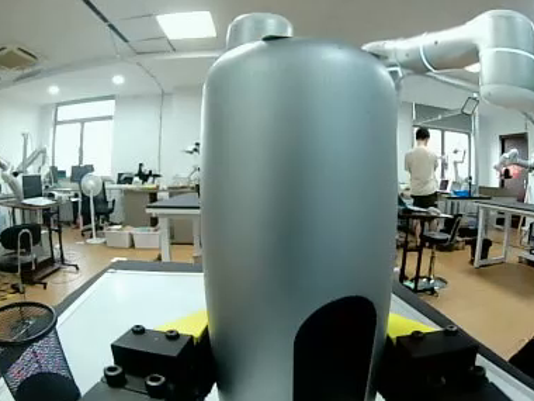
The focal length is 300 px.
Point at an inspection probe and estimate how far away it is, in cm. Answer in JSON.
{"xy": [297, 298], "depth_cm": 6.9}
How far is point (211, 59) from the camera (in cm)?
369.2
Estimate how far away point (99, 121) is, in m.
4.71
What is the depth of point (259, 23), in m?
0.35
